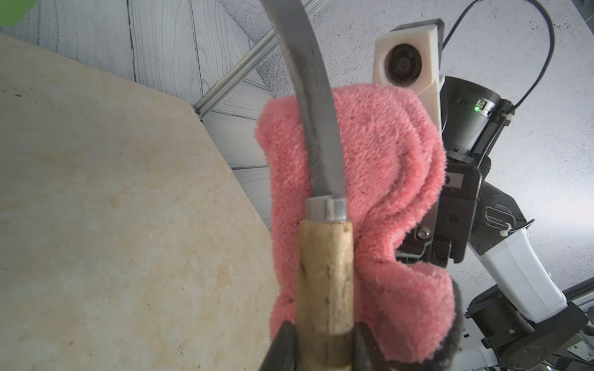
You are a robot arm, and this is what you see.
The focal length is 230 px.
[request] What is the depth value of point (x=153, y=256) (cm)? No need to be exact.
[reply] 36 centimetres.
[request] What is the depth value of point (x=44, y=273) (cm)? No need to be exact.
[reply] 26 centimetres.
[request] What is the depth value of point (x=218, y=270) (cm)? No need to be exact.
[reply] 45 centimetres.
